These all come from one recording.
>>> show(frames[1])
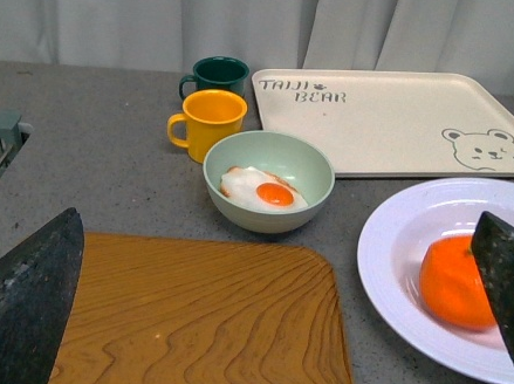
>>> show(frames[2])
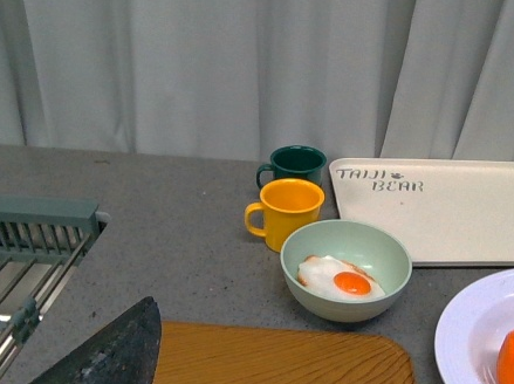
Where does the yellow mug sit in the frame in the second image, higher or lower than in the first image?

Lower

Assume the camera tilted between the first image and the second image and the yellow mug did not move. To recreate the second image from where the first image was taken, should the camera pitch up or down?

Up

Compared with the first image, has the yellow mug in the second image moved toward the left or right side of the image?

Right

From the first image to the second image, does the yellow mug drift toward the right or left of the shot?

Right

